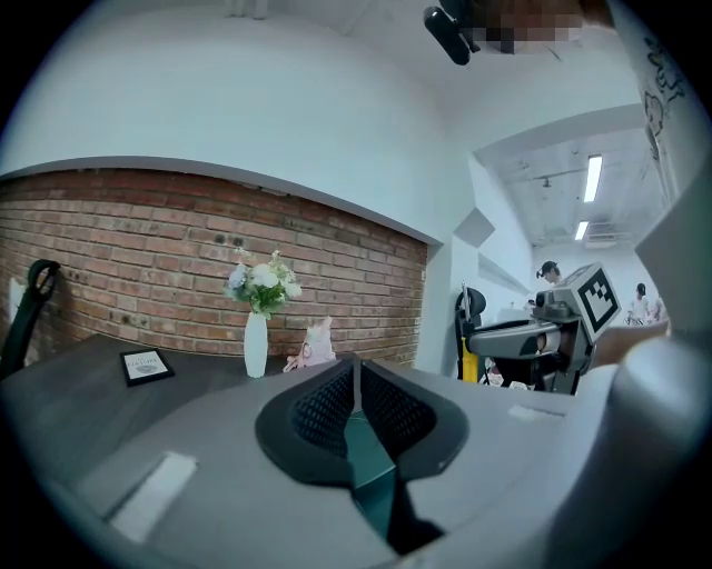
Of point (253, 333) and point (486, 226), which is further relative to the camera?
point (486, 226)

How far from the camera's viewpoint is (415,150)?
32.80 inches

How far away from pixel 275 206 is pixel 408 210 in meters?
0.63

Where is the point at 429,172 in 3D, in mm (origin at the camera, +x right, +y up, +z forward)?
(447, 687, 902)

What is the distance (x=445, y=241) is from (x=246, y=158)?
3.558 feet

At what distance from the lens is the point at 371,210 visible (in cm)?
68.9

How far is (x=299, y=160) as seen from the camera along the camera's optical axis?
20.28 inches

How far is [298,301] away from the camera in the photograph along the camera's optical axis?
66.9 centimetres

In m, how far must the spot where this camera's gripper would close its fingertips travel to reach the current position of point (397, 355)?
0.98

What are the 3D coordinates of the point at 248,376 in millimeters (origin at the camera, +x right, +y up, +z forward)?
(-351, -303, 436)

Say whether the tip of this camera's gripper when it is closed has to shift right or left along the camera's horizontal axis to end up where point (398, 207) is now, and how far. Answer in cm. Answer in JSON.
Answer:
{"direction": "right", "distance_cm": 18.6}

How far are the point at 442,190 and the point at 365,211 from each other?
0.66 metres

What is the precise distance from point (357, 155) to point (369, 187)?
0.16 metres

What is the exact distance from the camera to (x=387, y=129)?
0.72 metres

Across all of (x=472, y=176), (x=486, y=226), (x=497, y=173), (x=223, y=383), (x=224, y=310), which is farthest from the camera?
(x=497, y=173)

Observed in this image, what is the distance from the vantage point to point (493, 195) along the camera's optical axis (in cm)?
107.6

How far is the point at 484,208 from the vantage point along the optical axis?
2.872 feet

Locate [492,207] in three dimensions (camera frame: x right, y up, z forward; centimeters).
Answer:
(97.6, 54.5, 97.8)

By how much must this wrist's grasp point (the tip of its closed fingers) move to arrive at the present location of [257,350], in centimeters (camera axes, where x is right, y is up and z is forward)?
(-32.1, -16.1, 34.1)

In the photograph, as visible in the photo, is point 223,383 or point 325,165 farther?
point 325,165

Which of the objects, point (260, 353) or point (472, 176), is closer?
point (260, 353)

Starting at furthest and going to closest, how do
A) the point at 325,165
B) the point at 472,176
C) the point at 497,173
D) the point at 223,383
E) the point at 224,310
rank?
the point at 497,173
the point at 472,176
the point at 325,165
the point at 224,310
the point at 223,383

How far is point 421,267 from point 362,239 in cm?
47.7

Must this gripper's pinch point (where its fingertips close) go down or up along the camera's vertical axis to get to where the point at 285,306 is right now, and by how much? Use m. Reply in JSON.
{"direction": "down", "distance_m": 0.047}

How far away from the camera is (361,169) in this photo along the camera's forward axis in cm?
64.8

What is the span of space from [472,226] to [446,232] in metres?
0.18

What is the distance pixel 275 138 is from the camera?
0.46 m
